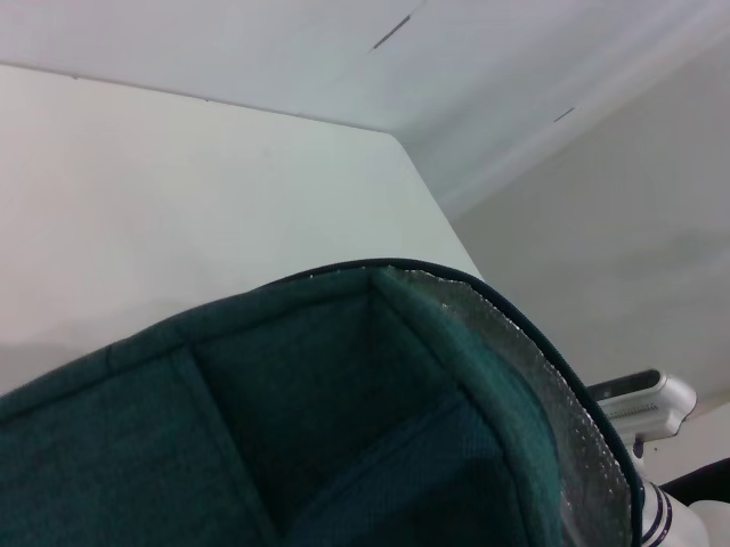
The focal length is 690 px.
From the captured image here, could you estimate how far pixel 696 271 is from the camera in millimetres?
1411

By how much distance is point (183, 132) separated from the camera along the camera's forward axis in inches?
20.27

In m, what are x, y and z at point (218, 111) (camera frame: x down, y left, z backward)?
(-0.135, 0.113, -0.568)

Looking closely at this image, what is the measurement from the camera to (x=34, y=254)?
13.99 inches

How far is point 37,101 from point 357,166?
369 millimetres

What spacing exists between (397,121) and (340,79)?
187mm

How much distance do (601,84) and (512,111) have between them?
0.714ft

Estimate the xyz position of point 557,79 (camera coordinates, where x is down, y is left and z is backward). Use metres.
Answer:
(-0.279, -0.282, -0.989)

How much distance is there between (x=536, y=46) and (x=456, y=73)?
120 millimetres

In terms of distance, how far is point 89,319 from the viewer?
1.178ft

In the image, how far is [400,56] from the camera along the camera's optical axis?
66.7 centimetres

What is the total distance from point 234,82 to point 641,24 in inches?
25.54

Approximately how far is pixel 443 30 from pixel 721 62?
0.90 m

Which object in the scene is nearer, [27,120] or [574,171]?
[27,120]

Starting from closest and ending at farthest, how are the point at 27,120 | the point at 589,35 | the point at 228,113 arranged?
the point at 27,120
the point at 228,113
the point at 589,35

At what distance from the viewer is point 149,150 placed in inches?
18.62

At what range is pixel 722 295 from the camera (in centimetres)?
140.5

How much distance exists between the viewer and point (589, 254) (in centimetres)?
147.4

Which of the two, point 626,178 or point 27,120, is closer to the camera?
point 27,120

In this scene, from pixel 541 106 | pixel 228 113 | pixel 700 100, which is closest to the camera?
pixel 228 113

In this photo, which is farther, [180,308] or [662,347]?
[662,347]

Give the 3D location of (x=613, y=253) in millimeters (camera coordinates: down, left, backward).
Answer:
(-48, -532, -1457)

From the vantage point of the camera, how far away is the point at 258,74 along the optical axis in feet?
1.85
